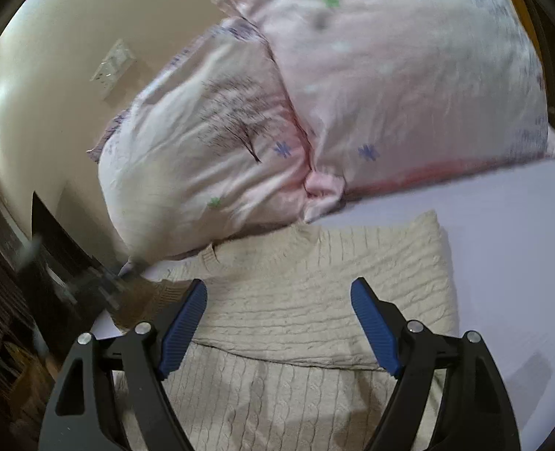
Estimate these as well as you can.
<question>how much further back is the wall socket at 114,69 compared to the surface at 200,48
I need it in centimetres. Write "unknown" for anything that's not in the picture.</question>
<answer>~8.2 cm</answer>
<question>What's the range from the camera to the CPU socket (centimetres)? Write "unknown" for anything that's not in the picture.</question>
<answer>unknown</answer>
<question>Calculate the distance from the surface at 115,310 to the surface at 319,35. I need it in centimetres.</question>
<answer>~43.8 cm</answer>
